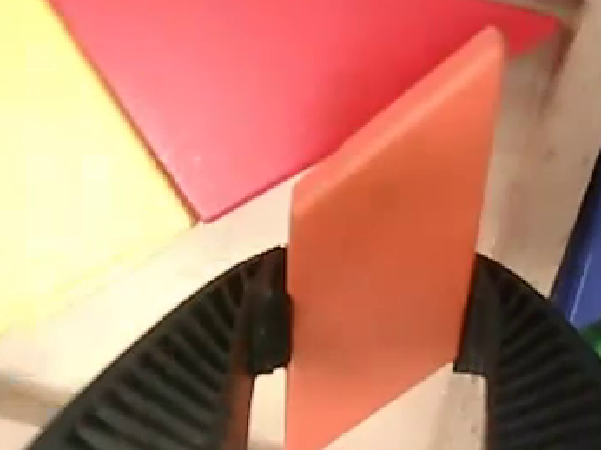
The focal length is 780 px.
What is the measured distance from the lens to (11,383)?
164 mm

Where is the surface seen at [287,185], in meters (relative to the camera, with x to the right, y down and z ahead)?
(-0.002, -0.007, 0.137)

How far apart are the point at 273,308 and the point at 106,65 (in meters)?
0.05

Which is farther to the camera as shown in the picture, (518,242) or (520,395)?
(518,242)

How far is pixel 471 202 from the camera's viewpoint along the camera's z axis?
0.10 meters

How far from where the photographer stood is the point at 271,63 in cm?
12.6

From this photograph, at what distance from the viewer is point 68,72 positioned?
0.13 meters

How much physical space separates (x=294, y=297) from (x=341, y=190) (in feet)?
0.06

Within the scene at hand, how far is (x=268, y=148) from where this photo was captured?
131mm

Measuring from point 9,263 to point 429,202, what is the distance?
81 millimetres

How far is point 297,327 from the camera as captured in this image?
0.390 ft

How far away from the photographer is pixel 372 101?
126 mm

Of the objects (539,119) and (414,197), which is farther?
(539,119)

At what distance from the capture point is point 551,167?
0.413ft

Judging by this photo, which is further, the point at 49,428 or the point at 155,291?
the point at 155,291

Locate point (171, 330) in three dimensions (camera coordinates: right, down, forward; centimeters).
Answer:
(-1.7, 1.4, 10.6)

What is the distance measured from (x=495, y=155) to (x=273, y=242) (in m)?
0.04

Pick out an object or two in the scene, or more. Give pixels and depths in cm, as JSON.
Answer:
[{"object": "tray", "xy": [600, 103], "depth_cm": 12.1}, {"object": "red triangle", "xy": [250, 33], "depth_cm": 12.5}]
